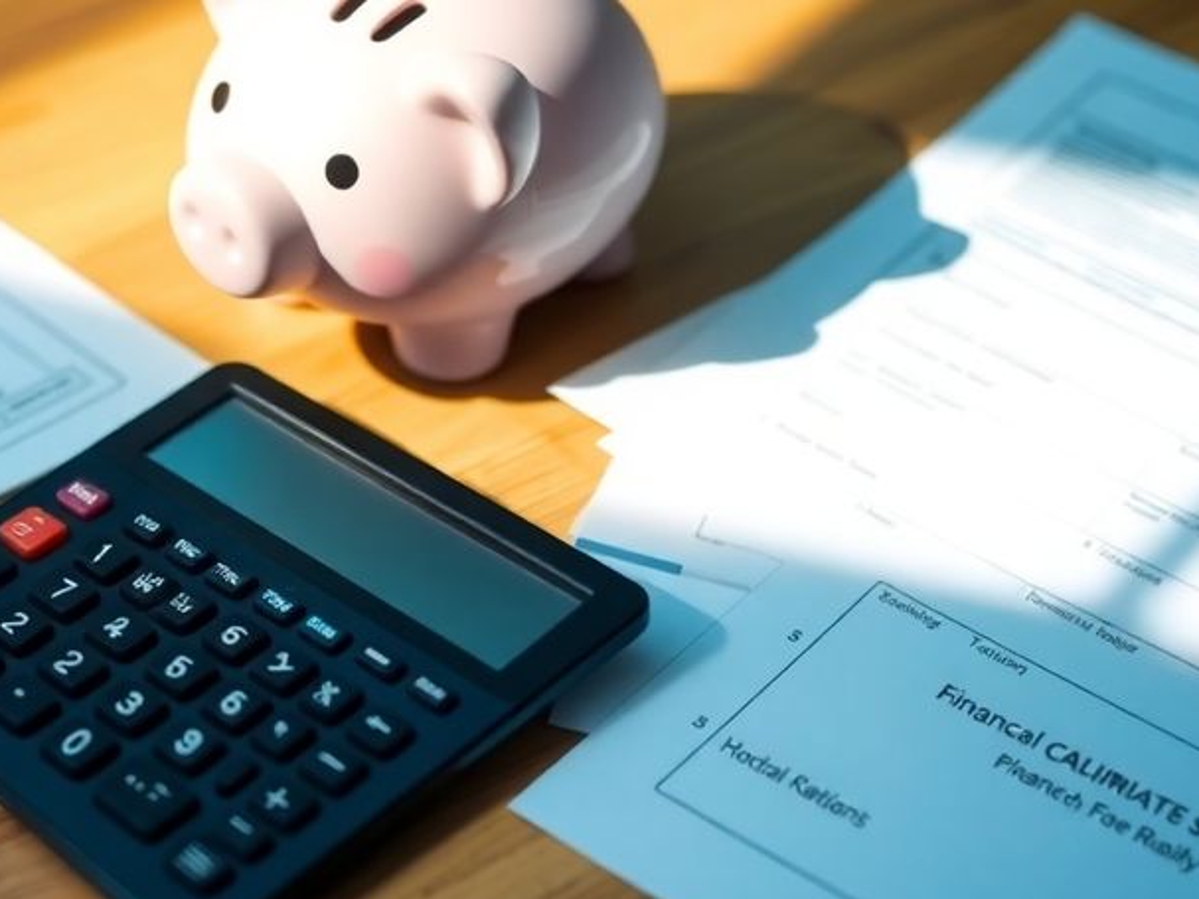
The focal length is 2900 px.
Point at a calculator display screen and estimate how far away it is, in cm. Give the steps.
Location: (364, 530)
Edge pixels: (182, 429), (546, 633)
Size in pixels = √((546 − 182)² + (633 − 429)²) = 417 px
Actual size ≈ 8.7 cm
Depth = focal length × actual size / size in pixels = 2900 × 8.7 / 417 = 60.5 cm
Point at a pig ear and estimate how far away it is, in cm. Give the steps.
Location: (486, 115)
Edge pixels: (447, 54), (522, 188)
Size in pixels = √((522 − 447)² + (188 − 54)²) = 154 px
Actual size ≈ 3.2 cm
Depth = focal length × actual size / size in pixels = 2900 × 3.2 / 154 = 60.3 cm
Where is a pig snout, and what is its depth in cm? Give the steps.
Location: (241, 230)
Edge pixels: (180, 172), (307, 285)
Size in pixels = √((307 − 180)² + (285 − 172)²) = 170 px
Actual size ≈ 3.6 cm
Depth = focal length × actual size / size in pixels = 2900 × 3.6 / 170 = 61.4 cm
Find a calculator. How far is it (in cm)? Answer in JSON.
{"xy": [232, 651], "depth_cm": 58.0}
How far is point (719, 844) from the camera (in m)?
0.56
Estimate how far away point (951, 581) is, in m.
0.61
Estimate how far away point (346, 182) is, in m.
0.61
